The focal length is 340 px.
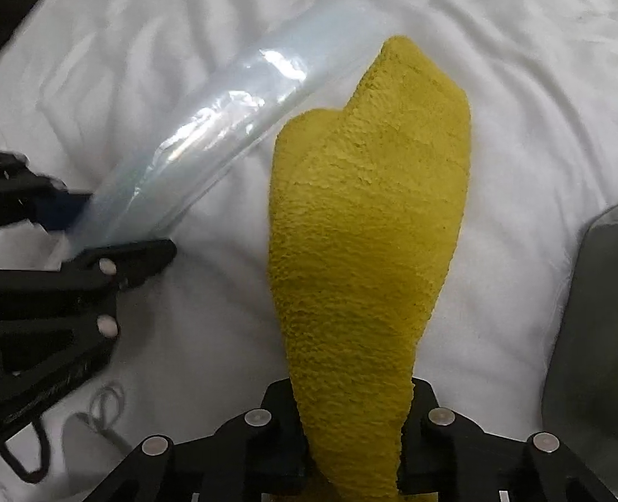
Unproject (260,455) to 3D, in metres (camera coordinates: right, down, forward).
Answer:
(-0.012, 0.047, 0.069)

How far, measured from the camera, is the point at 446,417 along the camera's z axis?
7.1 centimetres

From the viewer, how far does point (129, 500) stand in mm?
52

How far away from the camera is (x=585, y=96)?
12.0 centimetres

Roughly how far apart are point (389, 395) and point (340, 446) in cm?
1.7

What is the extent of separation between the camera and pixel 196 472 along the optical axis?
0.204 feet

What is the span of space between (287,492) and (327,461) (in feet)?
0.041

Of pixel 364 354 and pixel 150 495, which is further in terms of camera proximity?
pixel 364 354

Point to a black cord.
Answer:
(36, 436)

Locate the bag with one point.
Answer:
(209, 129)

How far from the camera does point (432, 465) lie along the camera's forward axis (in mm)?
62

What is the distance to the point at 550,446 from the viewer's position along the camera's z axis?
5.4 centimetres

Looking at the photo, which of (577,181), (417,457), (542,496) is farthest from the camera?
(577,181)

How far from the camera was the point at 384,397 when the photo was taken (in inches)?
2.91

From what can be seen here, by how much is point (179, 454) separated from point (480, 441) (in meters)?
0.071

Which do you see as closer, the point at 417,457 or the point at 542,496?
the point at 542,496

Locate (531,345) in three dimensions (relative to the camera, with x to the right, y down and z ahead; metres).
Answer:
(0.092, 0.040, 0.119)

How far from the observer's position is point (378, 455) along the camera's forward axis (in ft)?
0.224

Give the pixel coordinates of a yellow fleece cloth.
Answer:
(371, 229)

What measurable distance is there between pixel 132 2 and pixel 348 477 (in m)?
0.255
